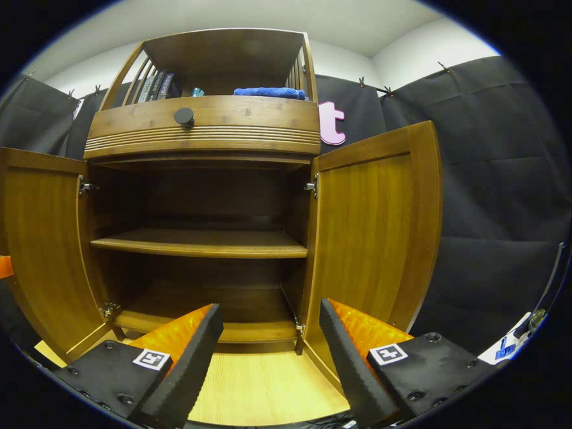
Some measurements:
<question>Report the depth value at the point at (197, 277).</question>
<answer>The point at (197, 277) appears at a camera distance of 85.5 centimeters.</answer>
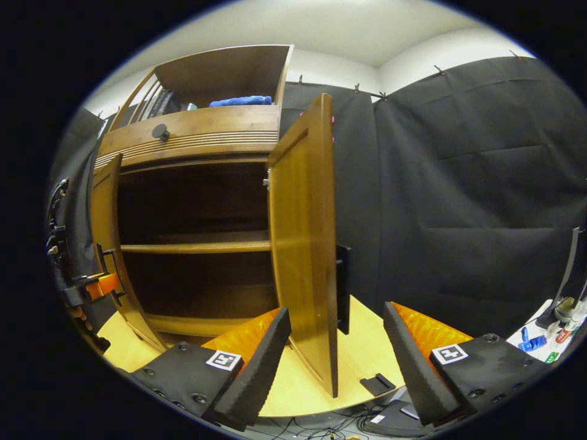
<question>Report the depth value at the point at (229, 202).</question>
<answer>The point at (229, 202) appears at a camera distance of 87.4 centimeters.</answer>
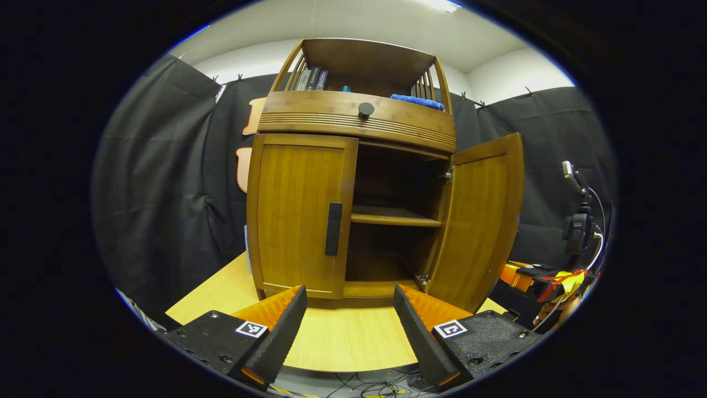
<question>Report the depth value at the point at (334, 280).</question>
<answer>The point at (334, 280) appears at a camera distance of 45.9 centimeters.</answer>
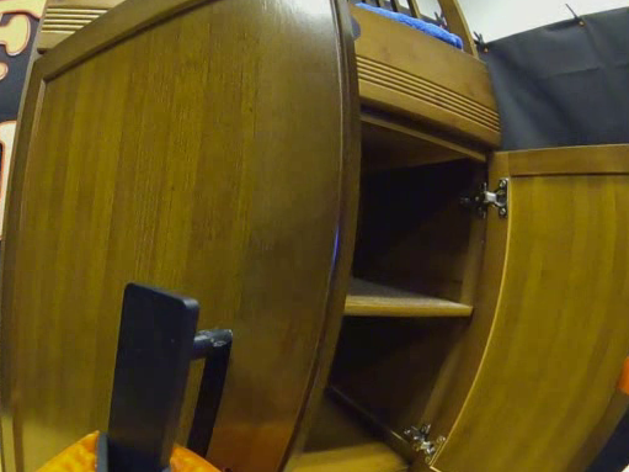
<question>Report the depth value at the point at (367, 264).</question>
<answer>The point at (367, 264) appears at a camera distance of 75.0 centimeters.</answer>
